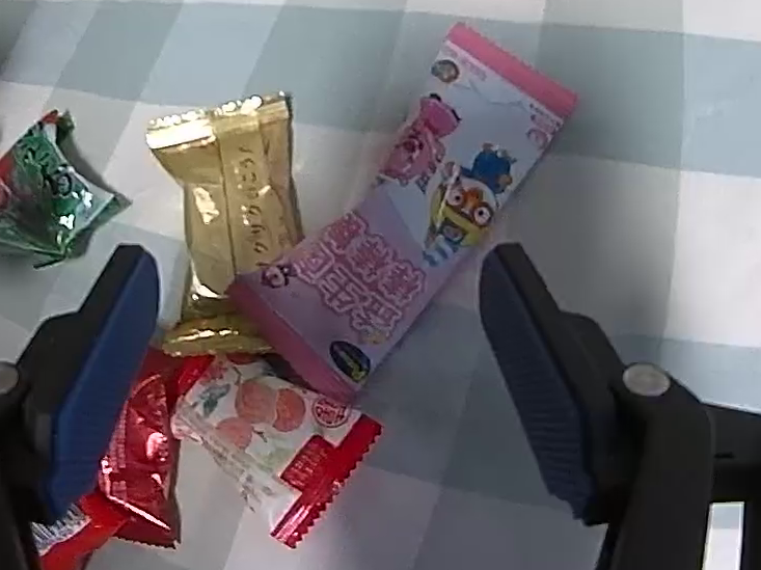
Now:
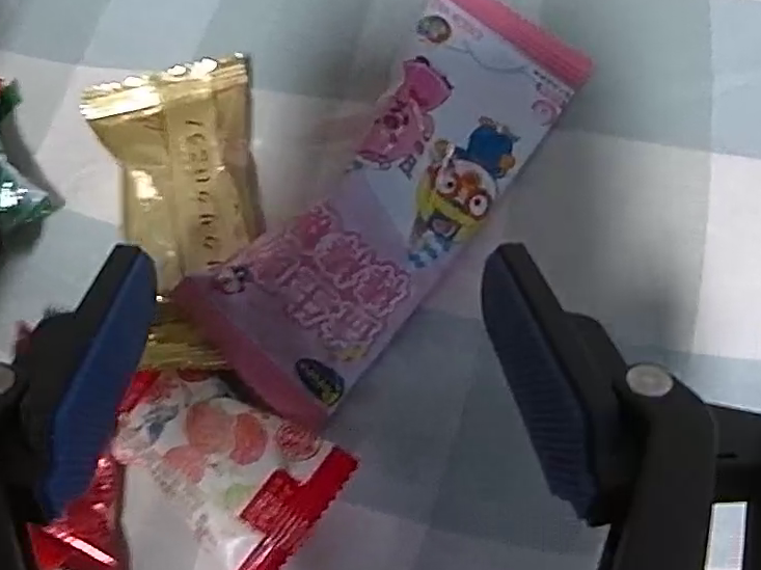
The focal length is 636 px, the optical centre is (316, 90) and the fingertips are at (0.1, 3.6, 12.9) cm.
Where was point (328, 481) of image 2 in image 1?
[356, 444]
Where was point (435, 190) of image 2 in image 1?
[445, 203]
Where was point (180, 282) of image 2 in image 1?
[233, 280]
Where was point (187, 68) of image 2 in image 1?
[237, 104]
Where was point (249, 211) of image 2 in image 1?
[292, 222]
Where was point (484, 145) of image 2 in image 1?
[486, 166]
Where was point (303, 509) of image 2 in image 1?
[335, 469]
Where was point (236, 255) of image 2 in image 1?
[281, 257]
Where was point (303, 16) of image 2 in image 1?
[335, 60]
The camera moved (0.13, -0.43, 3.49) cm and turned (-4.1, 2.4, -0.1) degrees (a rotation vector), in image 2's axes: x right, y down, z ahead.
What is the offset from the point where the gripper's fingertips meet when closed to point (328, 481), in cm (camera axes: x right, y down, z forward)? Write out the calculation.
Match in image 1: (356, 444)
Lens distortion: large, but it mostly cancels out here
Without the rotation = (356, 444) rotated by (4.1, -2.4, 0.1) degrees = (328, 386)
Parallax in y = 386 − 481 = -95 px
Pixels from centre = 386 − 90 = 296 px
Depth = (focal length × move down − pixels from centre × move ahead) ÷ parallax = (636 × (-0.43) − 296 × 3.49) ÷ (-95) = (-273.48 − 1033.04) ÷ (-95) = -1306.52 ÷ (-95) = 13.8 cm
Right of the camera ≈ 0.3 cm
Down from the camera ≈ 9.8 cm
Offset = (right, down, depth) − fingertips = (0.3, 9.8, 13.8) − (0.1, 3.6, 12.9) = (0.2, 6.2, 0.9) cm
Between the fingers? no
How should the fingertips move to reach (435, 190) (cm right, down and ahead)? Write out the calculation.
Match in image 1: (445, 203)
Lens distortion: small
Without the rotation = (445, 203) rotated by (4.1, -2.4, 0.1) degrees = (416, 156)
Parallax in y = 156 − 190 = -34 px
Pixels from centre = 156 − 90 = 66 px
Depth = (focal length × move down − pixels from centre × move ahead) ÷ parallax = (636 × (-0.43) − 66 × 3.49) ÷ (-34) = (-273.48 − 230.34) ÷ (-34) = -503.82 ÷ (-34) = 14.8 cm
Right of the camera = (x − centre x) × depth ÷ focal length = (435 − 316) × 14.8 ÷ 636 = 2.8 cm
Down from the camera = (y − centre y) × depth ÷ focal length = (190 − 90) × 14.8 ÷ 636 = 2.3 cm
Offset = (right, down, depth) − fingertips = (2.8, 2.3, 14.8) − (0.1, 3.6, 12.9) = (2.7, -1.3, 1.9) cm
Between the fingers? no
